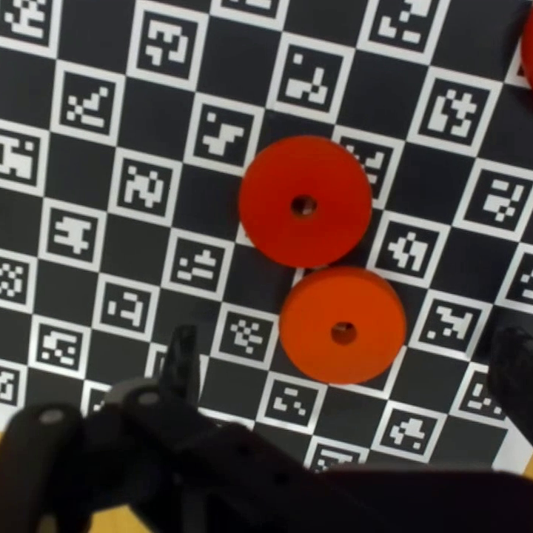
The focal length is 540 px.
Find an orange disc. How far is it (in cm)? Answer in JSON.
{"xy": [306, 200], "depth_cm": 15.6}
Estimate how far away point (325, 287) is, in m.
0.155
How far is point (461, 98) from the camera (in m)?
0.146
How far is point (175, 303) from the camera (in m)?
0.172
